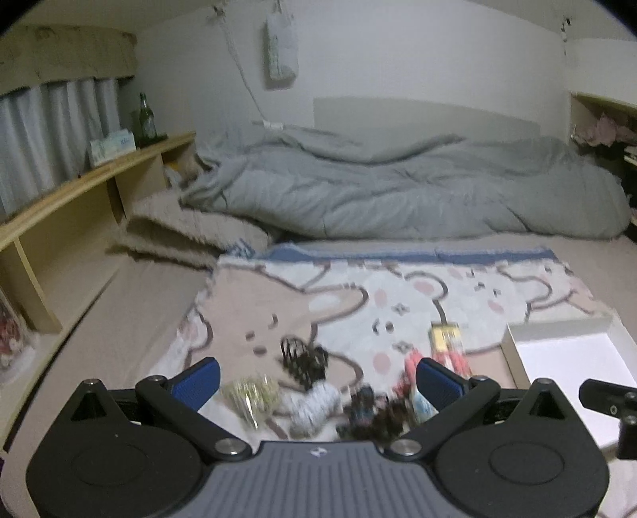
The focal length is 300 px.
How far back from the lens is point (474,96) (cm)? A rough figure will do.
102 centimeters.

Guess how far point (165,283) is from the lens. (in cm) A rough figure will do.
70 centimeters.

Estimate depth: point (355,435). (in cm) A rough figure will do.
35 centimeters.

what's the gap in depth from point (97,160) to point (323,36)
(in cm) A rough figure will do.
18 centimeters.

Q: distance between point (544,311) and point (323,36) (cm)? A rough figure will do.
129 centimeters.

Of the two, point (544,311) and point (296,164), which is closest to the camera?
Point (544,311).

